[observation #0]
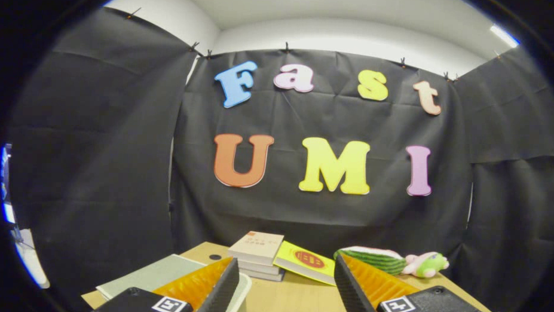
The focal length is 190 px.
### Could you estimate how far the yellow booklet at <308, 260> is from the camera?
~57.9 cm.

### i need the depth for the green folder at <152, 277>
~27.1 cm.

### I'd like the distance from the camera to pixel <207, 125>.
~103.6 cm.

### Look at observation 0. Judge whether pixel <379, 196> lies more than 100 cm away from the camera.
No.

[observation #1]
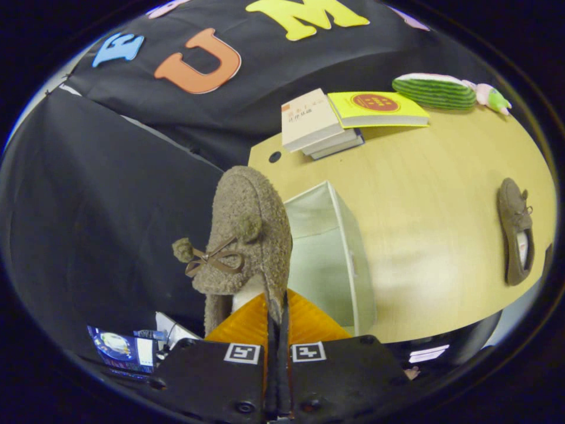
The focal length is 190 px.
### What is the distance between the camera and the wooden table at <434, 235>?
~28.3 cm.

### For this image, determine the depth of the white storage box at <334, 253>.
~40.3 cm.

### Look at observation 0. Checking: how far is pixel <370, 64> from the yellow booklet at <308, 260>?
~130.3 cm.

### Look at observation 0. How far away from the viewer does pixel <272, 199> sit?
~89.4 cm.

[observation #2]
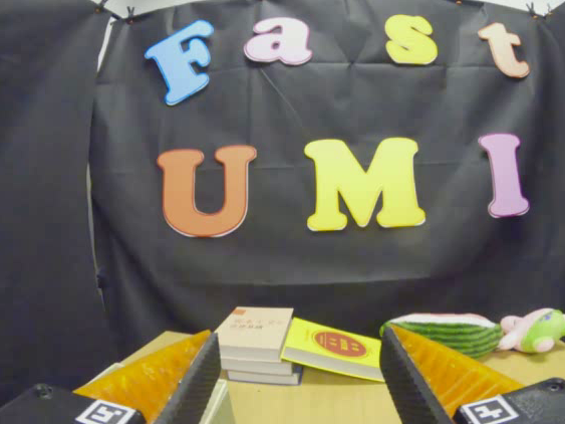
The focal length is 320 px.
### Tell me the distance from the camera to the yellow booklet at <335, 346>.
~64.0 cm.

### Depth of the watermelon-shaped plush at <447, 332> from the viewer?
~60.6 cm.

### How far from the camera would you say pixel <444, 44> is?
~88.9 cm.

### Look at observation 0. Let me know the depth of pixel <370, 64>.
~100.7 cm.

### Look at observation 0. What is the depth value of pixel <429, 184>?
~78.2 cm.

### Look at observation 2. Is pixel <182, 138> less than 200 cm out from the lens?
Yes.

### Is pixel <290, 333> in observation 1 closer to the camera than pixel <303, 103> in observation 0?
Yes.

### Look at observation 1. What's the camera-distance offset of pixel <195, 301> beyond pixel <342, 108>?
~44.3 cm.

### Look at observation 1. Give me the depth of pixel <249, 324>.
~8.9 cm.

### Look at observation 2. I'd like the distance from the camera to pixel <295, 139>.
~92.5 cm.

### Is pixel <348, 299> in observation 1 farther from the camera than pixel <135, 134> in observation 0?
No.

